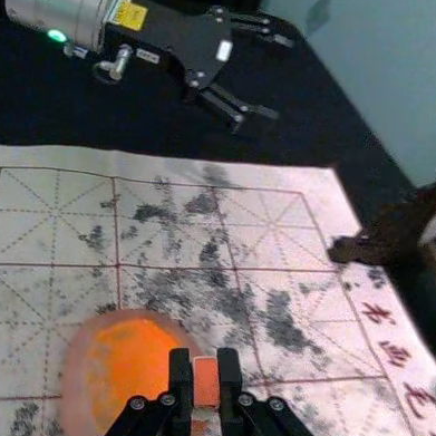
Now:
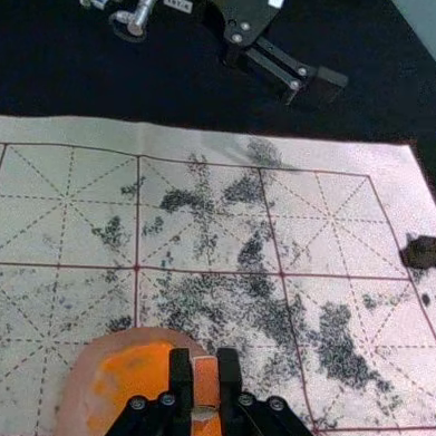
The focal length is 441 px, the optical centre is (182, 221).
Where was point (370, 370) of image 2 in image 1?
[307, 339]
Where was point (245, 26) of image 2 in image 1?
[201, 74]
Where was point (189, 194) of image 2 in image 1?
[156, 208]
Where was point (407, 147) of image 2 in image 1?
[330, 170]
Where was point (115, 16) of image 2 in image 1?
[99, 65]
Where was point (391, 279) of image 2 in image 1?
[321, 271]
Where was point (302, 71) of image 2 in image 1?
[244, 108]
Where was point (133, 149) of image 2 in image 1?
[108, 172]
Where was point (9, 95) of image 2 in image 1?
out of view
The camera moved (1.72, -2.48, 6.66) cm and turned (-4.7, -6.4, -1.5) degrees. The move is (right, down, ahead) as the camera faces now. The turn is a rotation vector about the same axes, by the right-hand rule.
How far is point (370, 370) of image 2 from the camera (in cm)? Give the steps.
In image 1: (307, 339)
Lens distortion: small
Corrected for the turn = (307, 339) rotated by (4.7, 6.4, 1.5) degrees = (356, 309)
Parallax in y = 309 - 370 = -61 px
Pixels from centre = 309 - 221 = 88 px
Depth = (focal length × move down - pixels from centre × move ahead) / parallax = (441 × (-2.48) - 88 × 6.66) / (-61) = (-1093.68 - 586.08) / (-61) = -1679.76 / (-61) = 27.5 cm
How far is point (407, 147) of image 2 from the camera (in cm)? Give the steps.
In image 1: (330, 170)
Lens distortion: small
Corrected for the turn = (330, 170) rotated by (4.7, 6.4, 1.5) degrees = (391, 134)
Parallax in x = 391 - 407 = -16 px
Pixels from centre = 391 - 182 = 209 px
Depth = (focal length × move right - pixels from centre × move ahead) / parallax = (441 × 1.72 - 209 × 6.66) / (-16) = (758.52 - 1391.94) / (-16) = -633.42 / (-16) = 39.6 cm
